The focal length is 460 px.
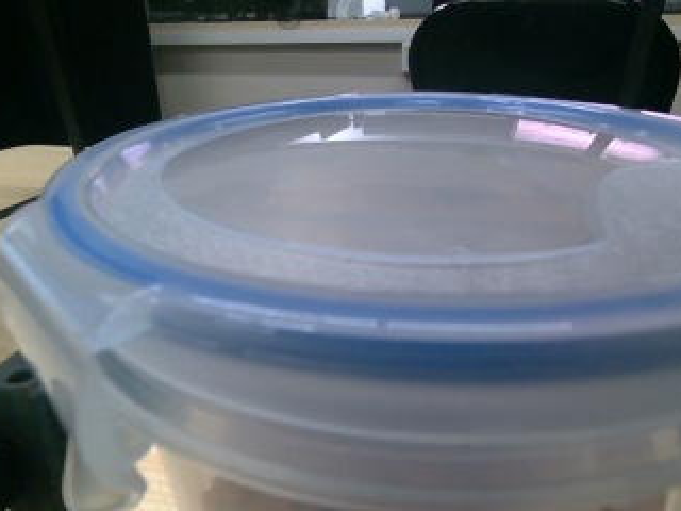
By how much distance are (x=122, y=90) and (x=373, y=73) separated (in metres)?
0.844

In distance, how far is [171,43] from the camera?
1.808 m

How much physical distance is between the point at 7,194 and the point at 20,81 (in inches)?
44.07

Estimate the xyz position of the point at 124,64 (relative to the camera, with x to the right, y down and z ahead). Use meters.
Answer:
(-0.687, -0.608, 1.495)

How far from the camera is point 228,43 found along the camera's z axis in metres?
1.743

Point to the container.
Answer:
(420,277)

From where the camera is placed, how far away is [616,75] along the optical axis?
77.8 cm

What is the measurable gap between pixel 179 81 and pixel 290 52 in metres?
0.500

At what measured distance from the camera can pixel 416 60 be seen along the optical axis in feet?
3.263

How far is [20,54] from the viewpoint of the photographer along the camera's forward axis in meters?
1.327

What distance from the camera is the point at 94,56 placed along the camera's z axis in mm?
1416

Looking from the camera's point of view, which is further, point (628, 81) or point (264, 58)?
point (264, 58)

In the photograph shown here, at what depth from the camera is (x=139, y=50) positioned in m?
1.526

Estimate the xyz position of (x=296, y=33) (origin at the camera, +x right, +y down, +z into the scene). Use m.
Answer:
(-0.153, -0.787, 1.637)

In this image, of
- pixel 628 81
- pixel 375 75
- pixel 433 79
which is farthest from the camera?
pixel 375 75

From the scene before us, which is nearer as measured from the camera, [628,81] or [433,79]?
[628,81]

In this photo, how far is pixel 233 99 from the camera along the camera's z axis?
6.112 feet

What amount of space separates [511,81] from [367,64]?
0.887m
